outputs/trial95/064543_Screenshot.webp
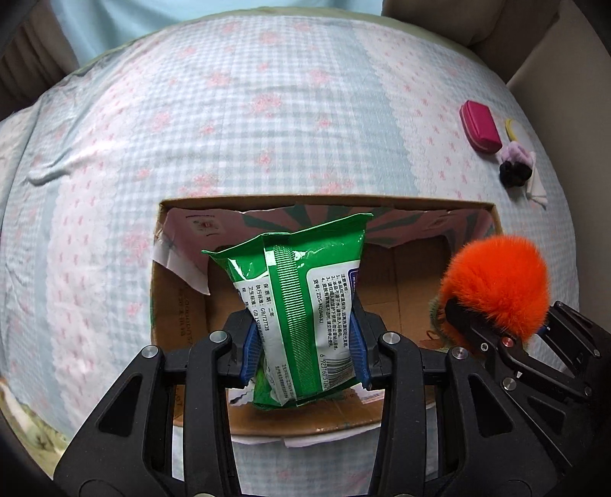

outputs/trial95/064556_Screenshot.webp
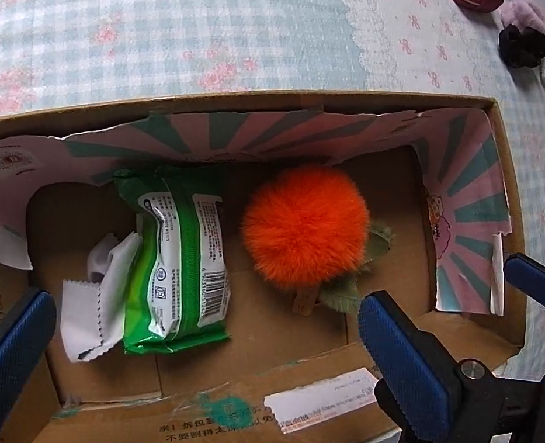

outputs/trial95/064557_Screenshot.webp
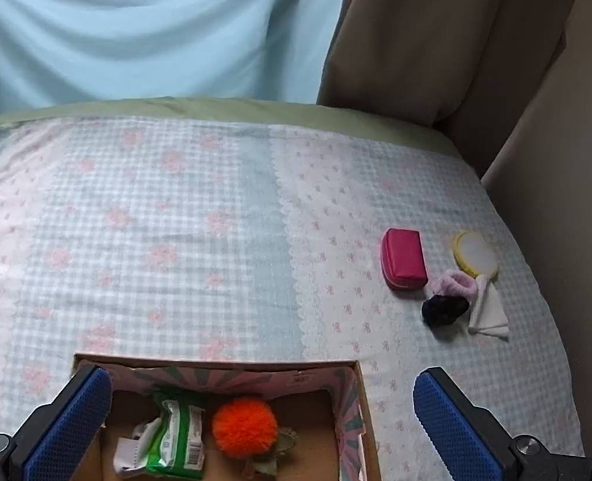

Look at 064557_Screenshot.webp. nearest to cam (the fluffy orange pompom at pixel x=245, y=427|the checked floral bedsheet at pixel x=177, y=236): The fluffy orange pompom.
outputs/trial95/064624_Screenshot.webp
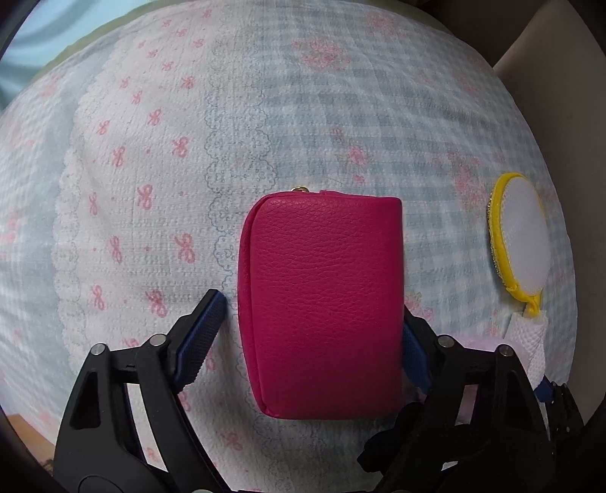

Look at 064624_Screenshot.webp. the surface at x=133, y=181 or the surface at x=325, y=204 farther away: The surface at x=133, y=181.
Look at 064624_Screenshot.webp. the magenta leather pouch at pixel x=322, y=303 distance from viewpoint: 76mm.
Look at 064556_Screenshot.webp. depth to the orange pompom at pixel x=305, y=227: 190mm.
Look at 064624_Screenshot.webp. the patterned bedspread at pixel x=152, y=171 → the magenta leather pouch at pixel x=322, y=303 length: 123mm.
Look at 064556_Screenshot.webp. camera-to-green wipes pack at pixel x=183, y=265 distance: 186mm.
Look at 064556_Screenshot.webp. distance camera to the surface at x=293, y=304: 249mm.
